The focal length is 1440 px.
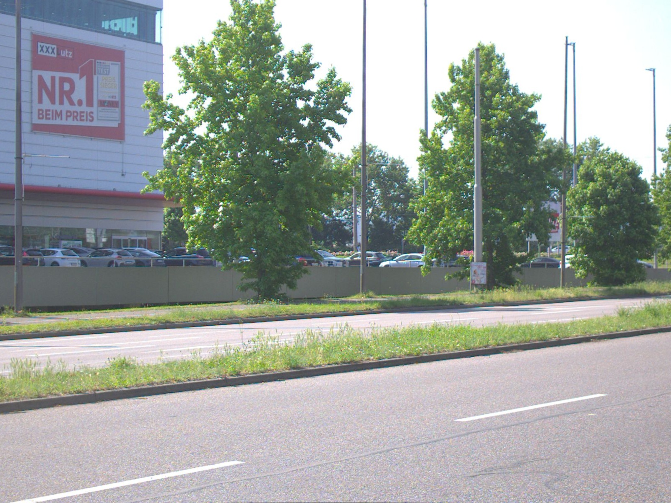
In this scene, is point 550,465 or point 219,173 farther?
point 219,173

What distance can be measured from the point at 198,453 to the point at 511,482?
2.56 meters

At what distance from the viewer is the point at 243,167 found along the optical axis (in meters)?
46.2

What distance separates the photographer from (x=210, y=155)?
4737 centimetres

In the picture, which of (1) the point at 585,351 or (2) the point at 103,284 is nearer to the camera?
(1) the point at 585,351

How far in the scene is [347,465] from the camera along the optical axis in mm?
10448

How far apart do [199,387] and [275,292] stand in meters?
32.5

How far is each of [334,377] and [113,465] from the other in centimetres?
694

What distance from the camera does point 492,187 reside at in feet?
188

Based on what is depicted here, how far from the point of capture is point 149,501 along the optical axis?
29.0 feet

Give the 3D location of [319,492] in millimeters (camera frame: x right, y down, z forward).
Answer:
(-101, 1537, 9221)

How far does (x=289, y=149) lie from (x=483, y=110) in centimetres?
1426

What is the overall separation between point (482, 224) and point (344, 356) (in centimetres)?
4041

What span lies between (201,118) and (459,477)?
3939 cm

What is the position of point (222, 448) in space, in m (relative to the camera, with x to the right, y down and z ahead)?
(-0.88, 1.52, 11.15)

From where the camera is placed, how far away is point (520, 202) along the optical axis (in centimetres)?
5951

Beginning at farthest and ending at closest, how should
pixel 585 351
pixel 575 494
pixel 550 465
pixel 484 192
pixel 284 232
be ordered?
pixel 484 192 → pixel 284 232 → pixel 585 351 → pixel 550 465 → pixel 575 494

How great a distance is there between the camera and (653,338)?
24065 mm

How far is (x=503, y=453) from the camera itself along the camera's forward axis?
36.1 feet

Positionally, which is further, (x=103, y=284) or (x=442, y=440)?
(x=103, y=284)

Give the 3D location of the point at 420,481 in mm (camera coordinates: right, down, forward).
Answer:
(570, 1542, 9690)

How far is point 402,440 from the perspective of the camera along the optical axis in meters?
11.6

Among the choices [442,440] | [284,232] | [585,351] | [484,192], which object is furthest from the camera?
[484,192]
